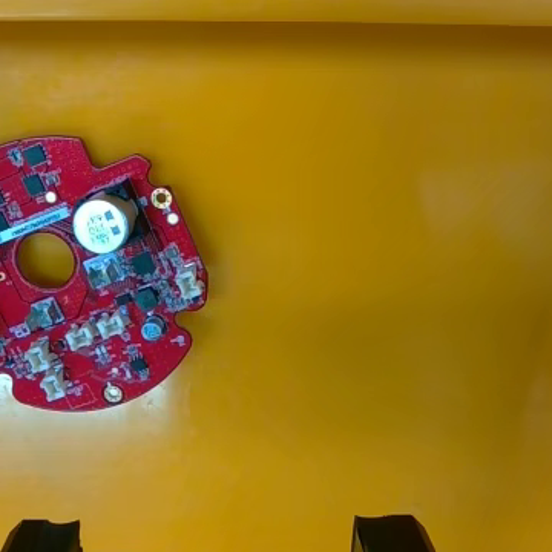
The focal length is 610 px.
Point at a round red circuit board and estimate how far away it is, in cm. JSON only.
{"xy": [57, 272], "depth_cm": 19.2}
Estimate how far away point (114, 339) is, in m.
0.194
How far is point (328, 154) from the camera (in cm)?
18.0
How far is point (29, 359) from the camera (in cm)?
19.7
